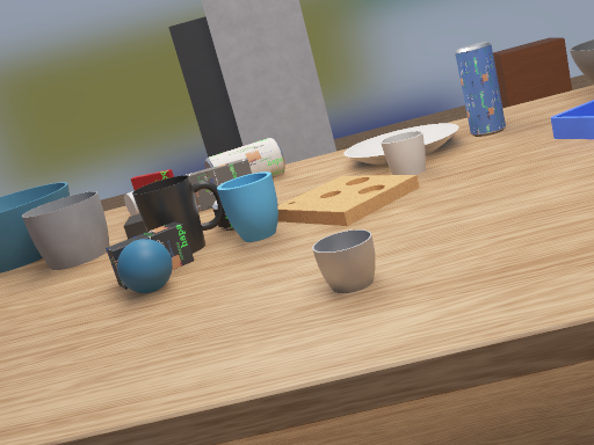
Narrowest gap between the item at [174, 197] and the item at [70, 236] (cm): 11
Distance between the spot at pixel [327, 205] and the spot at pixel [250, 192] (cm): 10
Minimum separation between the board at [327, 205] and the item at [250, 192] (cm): 2
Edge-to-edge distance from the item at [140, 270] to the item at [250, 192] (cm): 9
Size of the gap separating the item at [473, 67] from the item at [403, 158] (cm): 14
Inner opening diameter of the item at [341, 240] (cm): 5
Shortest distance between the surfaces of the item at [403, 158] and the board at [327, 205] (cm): 4
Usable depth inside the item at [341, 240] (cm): 3
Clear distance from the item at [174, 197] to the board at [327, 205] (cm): 6
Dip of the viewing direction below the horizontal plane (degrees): 15
